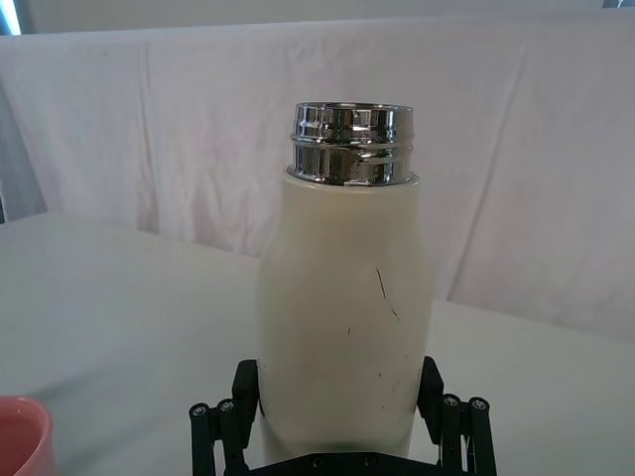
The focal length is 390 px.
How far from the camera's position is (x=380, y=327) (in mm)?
123

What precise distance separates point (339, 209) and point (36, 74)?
2.822 ft

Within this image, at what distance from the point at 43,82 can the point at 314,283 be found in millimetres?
845

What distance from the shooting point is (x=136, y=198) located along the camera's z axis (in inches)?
28.24

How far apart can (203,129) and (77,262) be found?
0.265 m

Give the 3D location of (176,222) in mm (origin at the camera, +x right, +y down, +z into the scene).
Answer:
(-257, -38, 693)

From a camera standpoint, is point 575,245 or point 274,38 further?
point 274,38

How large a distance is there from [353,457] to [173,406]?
8.60 inches

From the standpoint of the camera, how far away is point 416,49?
0.438 metres

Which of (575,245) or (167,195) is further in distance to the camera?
(167,195)

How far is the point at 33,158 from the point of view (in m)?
0.806

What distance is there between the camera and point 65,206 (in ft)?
2.684

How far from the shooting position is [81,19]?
0.884m

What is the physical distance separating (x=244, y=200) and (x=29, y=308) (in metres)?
0.308

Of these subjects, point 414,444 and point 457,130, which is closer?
point 414,444

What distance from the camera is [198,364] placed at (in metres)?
0.347

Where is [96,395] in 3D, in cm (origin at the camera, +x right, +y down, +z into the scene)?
(-17.9, 12.1, 31.0)

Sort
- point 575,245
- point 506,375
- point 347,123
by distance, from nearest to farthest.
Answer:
point 347,123, point 506,375, point 575,245

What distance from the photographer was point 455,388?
0.324m

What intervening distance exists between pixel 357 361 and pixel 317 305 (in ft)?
0.076

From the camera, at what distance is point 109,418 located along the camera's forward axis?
0.287 meters

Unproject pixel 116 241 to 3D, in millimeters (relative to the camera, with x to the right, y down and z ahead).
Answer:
(-322, -4, 612)

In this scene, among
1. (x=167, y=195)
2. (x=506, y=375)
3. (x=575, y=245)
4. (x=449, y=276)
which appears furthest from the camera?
(x=167, y=195)
